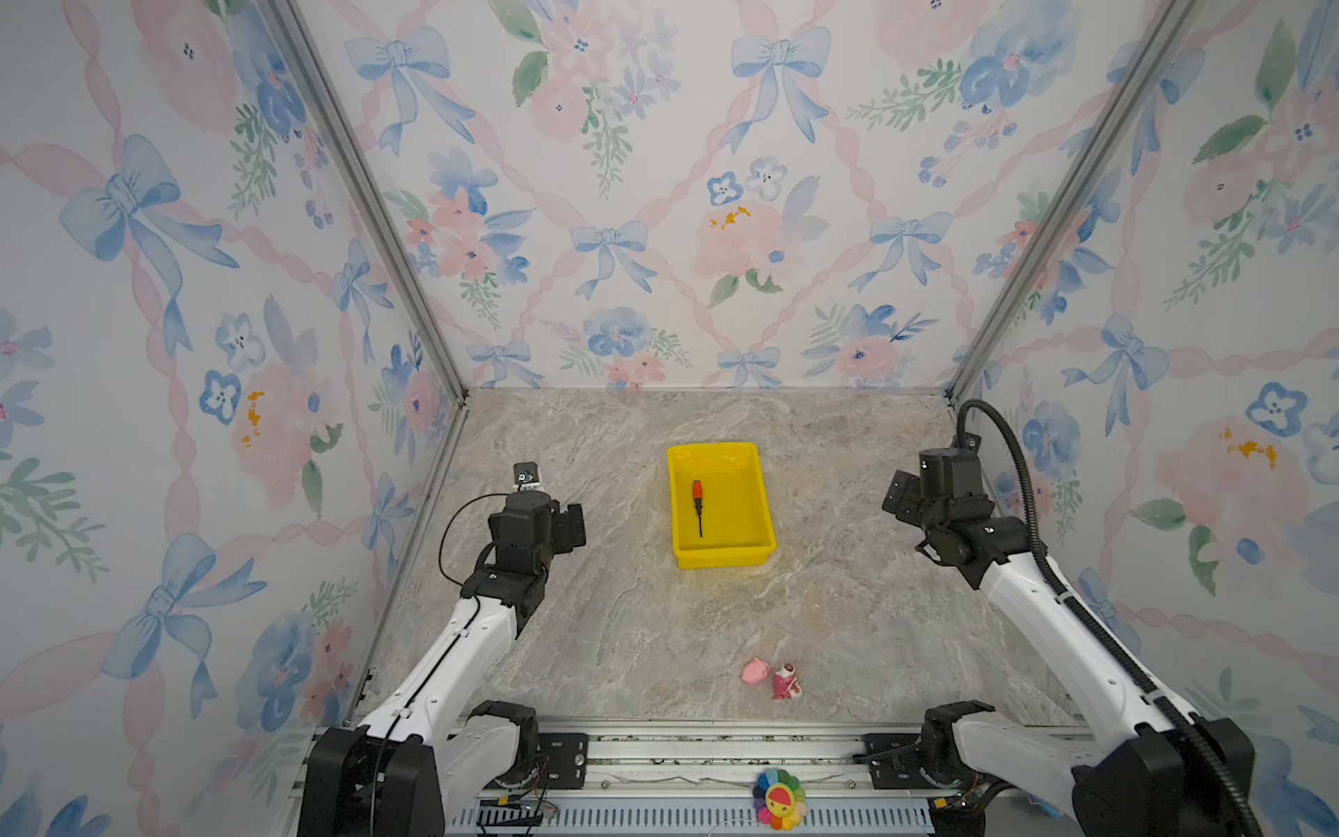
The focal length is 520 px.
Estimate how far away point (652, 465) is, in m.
1.094
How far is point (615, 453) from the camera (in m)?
1.116
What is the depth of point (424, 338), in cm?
110.1
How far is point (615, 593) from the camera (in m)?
0.922
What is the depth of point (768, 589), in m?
0.927
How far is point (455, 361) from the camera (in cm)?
120.1
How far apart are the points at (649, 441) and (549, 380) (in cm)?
30.5
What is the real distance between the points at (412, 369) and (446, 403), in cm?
16.8
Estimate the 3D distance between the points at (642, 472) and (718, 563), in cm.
25.9
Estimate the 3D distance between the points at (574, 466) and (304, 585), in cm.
51.4
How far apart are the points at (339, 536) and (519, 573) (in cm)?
38.7
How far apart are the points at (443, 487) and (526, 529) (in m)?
0.526
